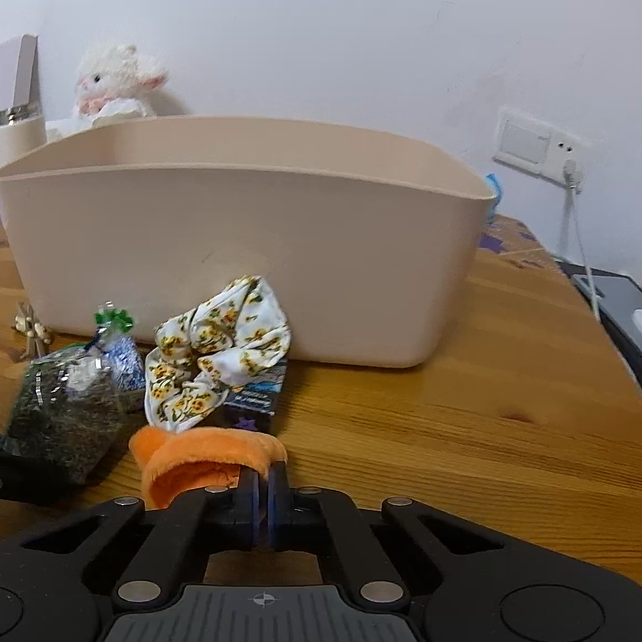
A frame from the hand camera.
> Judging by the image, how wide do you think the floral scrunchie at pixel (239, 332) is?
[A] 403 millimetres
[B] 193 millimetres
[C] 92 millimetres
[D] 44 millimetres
[D] 44 millimetres
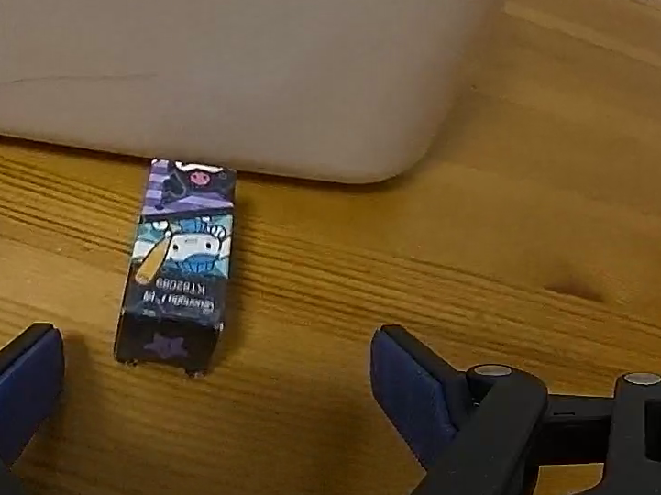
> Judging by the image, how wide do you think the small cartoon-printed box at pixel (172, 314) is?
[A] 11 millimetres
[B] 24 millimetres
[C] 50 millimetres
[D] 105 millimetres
[B] 24 millimetres
